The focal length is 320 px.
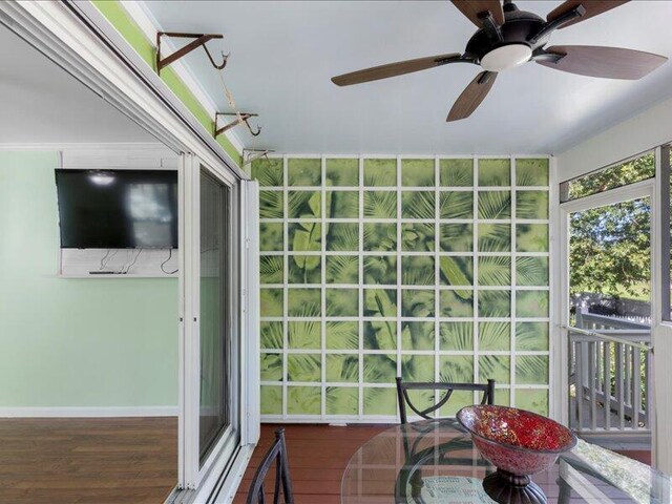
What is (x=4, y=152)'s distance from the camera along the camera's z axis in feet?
9.34

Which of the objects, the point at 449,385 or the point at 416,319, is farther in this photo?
the point at 416,319

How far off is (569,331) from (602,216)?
102cm

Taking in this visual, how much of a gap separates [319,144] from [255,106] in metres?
0.81

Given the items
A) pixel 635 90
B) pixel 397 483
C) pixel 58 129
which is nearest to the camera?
pixel 397 483

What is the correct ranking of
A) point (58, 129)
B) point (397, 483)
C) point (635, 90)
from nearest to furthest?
point (397, 483) → point (635, 90) → point (58, 129)

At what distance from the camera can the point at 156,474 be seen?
2.20 m

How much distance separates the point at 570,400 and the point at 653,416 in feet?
2.62

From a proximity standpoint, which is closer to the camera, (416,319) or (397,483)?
(397,483)

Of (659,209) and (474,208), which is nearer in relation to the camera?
(659,209)

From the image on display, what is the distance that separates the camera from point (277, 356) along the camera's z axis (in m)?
2.98

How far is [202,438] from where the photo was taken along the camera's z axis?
2.01m

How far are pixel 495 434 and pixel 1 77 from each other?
3177mm

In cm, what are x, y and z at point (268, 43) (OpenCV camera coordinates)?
(-31, -95, 145)

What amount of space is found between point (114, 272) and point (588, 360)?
4.31 metres

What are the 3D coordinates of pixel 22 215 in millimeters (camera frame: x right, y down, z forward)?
(-2832, -327, 2873)

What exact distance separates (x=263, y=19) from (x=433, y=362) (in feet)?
9.30

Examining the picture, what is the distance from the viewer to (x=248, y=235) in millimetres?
2586

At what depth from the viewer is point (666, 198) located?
2.05m

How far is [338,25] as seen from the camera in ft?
4.39

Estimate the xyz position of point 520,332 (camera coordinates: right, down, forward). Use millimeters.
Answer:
(1700, 741, 2934)

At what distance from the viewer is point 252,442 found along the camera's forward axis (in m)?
2.57

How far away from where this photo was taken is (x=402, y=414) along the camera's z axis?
185 cm
